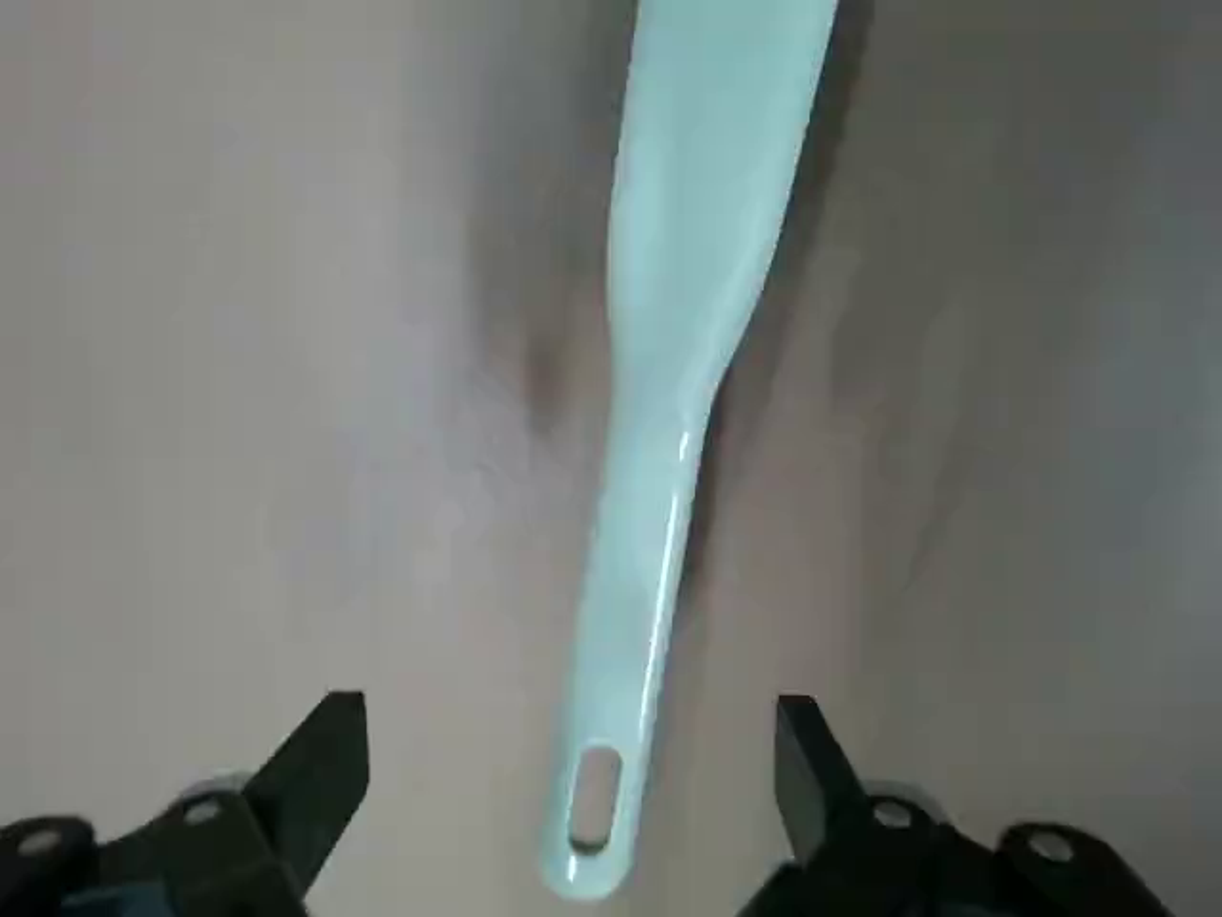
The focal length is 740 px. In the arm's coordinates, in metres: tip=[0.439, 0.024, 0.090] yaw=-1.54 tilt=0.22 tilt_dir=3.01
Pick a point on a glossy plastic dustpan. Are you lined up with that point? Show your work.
Glossy plastic dustpan: at (722, 75)
Going straight down, the gripper lands at: (586, 635)
Error right in the picture ≈ 0.030 m
Error up in the picture ≈ 0.125 m
Picture right, in the arm's axes = (cos(yaw), sin(yaw)) = (cos(-1.54), sin(-1.54)) = (0.031, -1.000)
Picture up, in the arm's axes = (-sin(yaw), cos(yaw)) = (1.000, 0.031)
Move = error right × picture right + error up × picture up = 0.030 × (0.031, -1.000) + 0.125 × (1.000, 0.031) = (0.126, -0.026) m
Goal = tip + move = (0.439, 0.024) + (0.126, -0.026) = (0.565, -0.002) m
Length of the move = √(0.126² + (-0.026)²) = 0.129 m
Lined up (within 0.02 m)? 0.129 ≥ 0.02, so no
